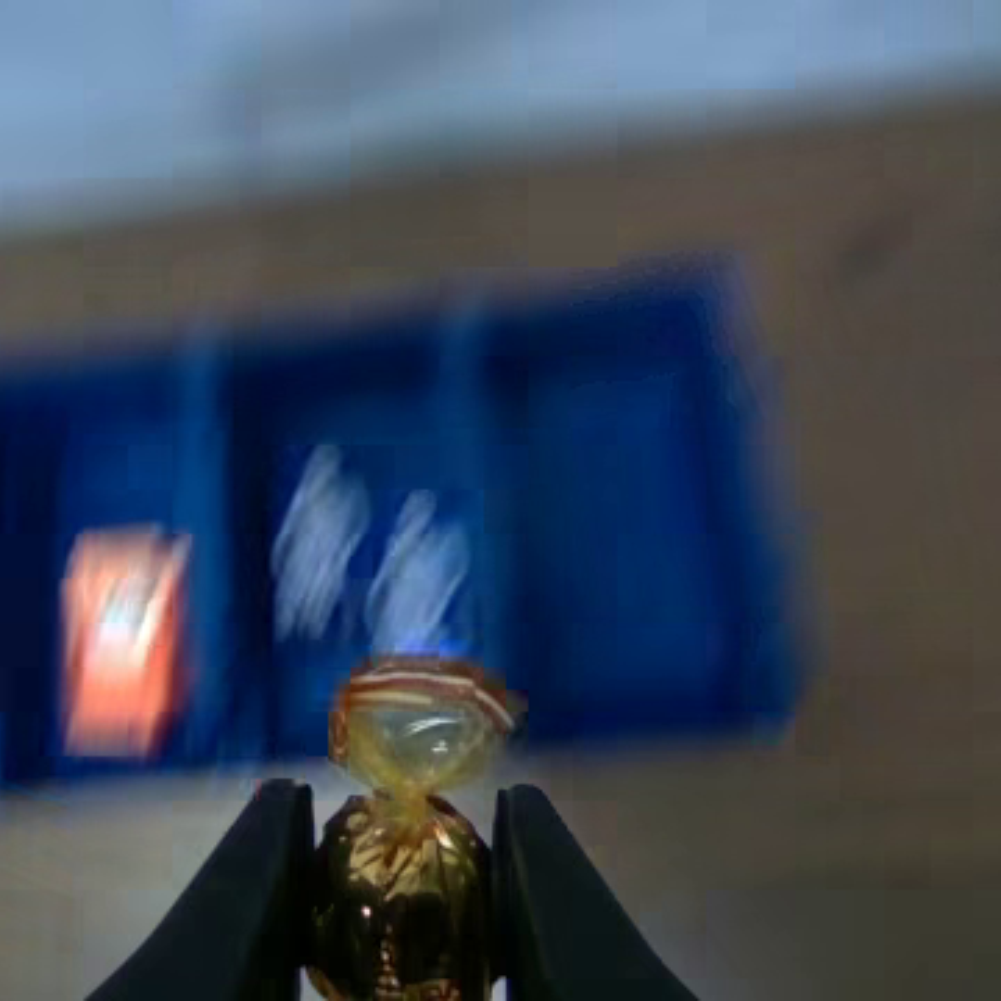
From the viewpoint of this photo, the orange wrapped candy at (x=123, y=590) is 0.361 metres away.
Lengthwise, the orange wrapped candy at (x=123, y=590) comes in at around 0.090 metres.
